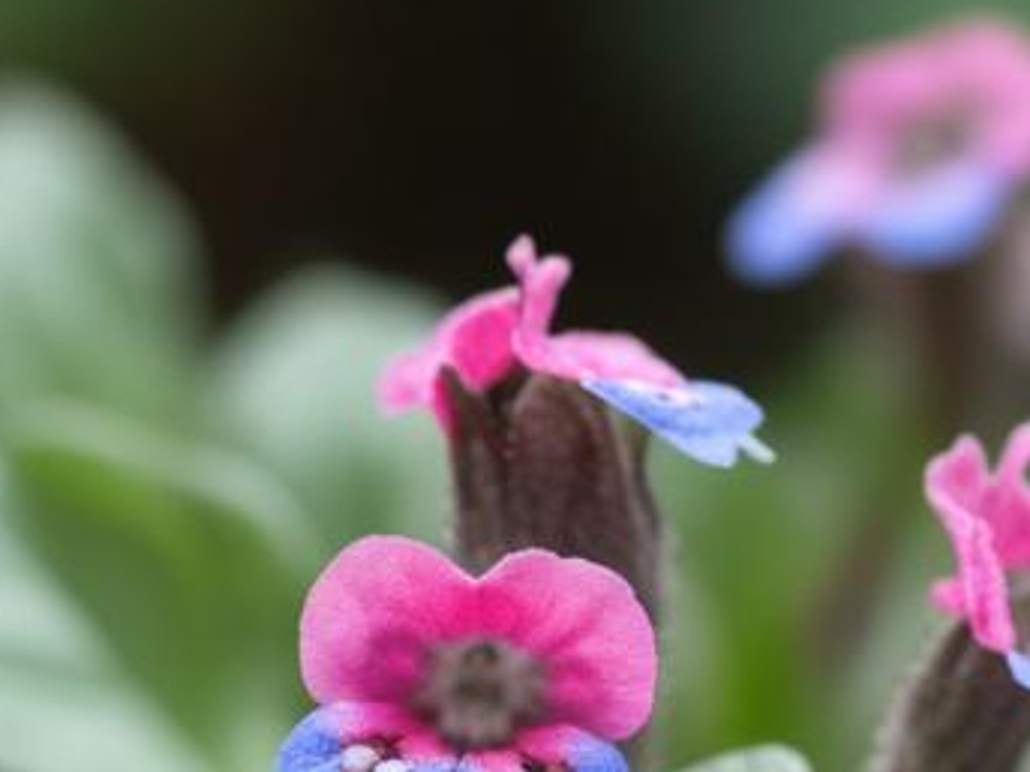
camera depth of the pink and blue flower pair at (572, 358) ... 202 mm
